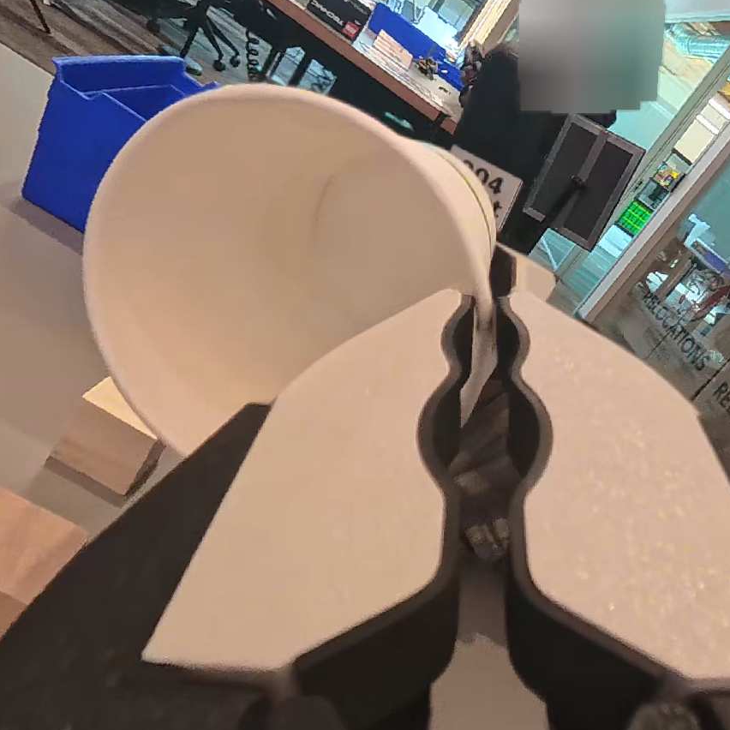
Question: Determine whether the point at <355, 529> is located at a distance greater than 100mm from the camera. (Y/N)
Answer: N

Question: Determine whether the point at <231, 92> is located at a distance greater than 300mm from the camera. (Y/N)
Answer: N

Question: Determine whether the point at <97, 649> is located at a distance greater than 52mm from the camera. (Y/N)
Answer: Y

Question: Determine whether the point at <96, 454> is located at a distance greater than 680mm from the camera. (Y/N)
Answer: N

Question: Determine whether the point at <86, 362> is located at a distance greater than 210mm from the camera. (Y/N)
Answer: Y

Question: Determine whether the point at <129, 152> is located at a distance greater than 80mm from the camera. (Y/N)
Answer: Y

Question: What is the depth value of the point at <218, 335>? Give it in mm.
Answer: 176

